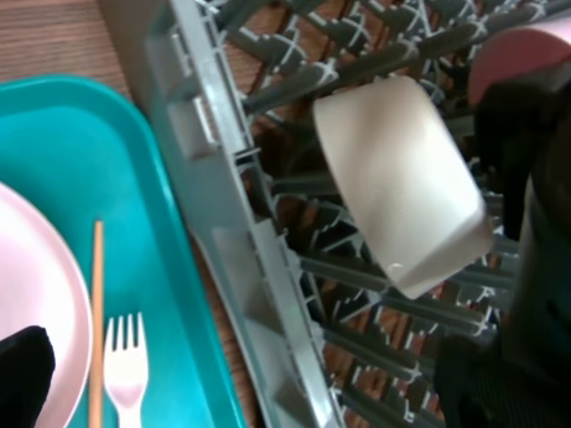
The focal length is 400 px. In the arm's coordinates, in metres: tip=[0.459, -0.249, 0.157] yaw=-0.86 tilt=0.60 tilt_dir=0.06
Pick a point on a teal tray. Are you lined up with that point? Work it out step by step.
Teal tray: pixel (47, 131)
Going straight down, the gripper lands at: (141, 262)
Error right in the image ≈ -0.052 m
Error up in the image ≈ 0.074 m
Image right, in the arm's axes = (cos(yaw), sin(yaw)) = (cos(-0.86), sin(-0.86)) = (0.652, -0.758)
Image up, in the arm's axes = (-sin(yaw), cos(yaw)) = (0.758, 0.652)
Move = error right × image right + error up × image up = -0.052 × (0.652, -0.758) + 0.074 × (0.758, 0.652) = (0.022, 0.088) m
New position = tip + move = (0.459, -0.249) + (0.022, 0.088) = (0.481, -0.161) m
Length of the move = √(0.022² + 0.088²) = 0.091 m
Lined up (within 0.02 m)? 0.091 ≥ 0.02, so no
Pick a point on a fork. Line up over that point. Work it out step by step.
Fork: pixel (124, 358)
Going straight down, the gripper lands at: (141, 262)
Error right in the image ≈ -0.010 m
Error up in the image ≈ -0.055 m
Image right, in the arm's axes = (cos(yaw), sin(yaw)) = (cos(-0.86), sin(-0.86)) = (0.652, -0.758)
Image up, in the arm's axes = (-sin(yaw), cos(yaw)) = (0.758, 0.652)
Move = error right × image right + error up × image up = -0.010 × (0.652, -0.758) + (-0.055) × (0.758, 0.652) = (-0.048, -0.028) m
New position = tip + move = (0.459, -0.249) + (-0.048, -0.028) = (0.411, -0.277) m
Length of the move = √((-0.048)² + (-0.028)²) = 0.056 m
Lined up to begin with (within 0.02 m)? 0.056 ≥ 0.02, so no
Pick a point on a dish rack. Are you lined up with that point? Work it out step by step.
Dish rack: pixel (338, 340)
Going straight down, the gripper lands at: (141, 262)
Error right in the image ≈ 0.117 m
Error up in the image ≈ -0.049 m
Image right, in the arm's axes = (cos(yaw), sin(yaw)) = (cos(-0.86), sin(-0.86)) = (0.652, -0.758)
Image up, in the arm's axes = (-sin(yaw), cos(yaw)) = (0.758, 0.652)
Move = error right × image right + error up × image up = 0.117 × (0.652, -0.758) + (-0.049) × (0.758, 0.652) = (0.039, -0.121) m
New position = tip + move = (0.459, -0.249) + (0.039, -0.121) = (0.498, -0.370) m
Length of the move = √(0.039² + (-0.121)²) = 0.127 m
Lined up (within 0.02 m)? 0.127 ≥ 0.02, so no
